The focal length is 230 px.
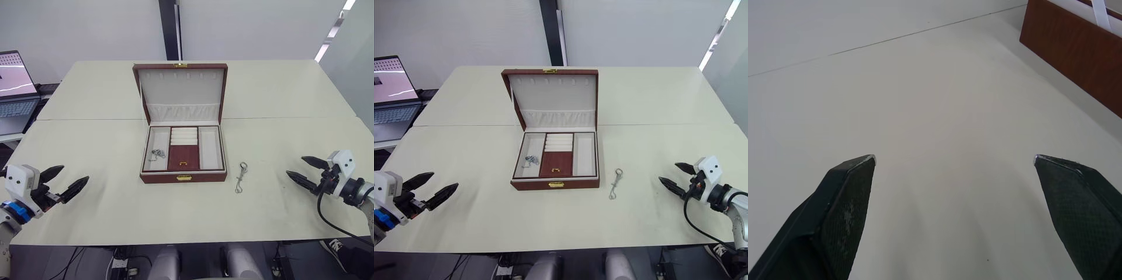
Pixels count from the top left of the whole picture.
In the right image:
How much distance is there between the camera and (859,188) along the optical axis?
0.261 ft

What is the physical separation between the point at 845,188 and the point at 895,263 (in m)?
0.075

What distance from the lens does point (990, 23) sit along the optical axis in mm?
296

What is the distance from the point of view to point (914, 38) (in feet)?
0.932

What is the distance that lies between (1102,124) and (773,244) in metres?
0.217

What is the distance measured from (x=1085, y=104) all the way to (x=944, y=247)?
168 millimetres

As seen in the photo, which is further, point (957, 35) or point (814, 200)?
point (957, 35)

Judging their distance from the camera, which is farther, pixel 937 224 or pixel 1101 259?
pixel 937 224

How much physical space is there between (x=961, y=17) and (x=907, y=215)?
27.9 centimetres

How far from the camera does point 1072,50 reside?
203mm

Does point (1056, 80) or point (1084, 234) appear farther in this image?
point (1056, 80)

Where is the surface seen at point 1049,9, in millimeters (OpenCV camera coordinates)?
(107, -121, 211)

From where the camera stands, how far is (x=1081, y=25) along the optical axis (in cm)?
18.9

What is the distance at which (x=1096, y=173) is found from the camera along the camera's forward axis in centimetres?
7.1

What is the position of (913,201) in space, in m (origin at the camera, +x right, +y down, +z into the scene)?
(-0.013, 0.039, 0.146)

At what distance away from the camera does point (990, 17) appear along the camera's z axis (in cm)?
30.6

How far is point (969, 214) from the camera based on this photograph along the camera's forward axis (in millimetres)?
141
